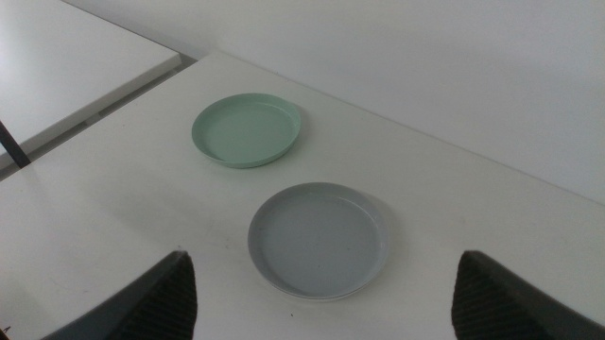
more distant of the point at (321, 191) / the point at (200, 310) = The point at (321, 191)
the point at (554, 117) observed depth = 56.6 cm
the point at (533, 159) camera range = 62.4 cm
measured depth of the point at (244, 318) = 50.9 cm
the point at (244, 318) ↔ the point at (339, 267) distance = 13.2 cm
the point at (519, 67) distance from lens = 55.6 cm
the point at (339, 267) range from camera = 54.1 cm
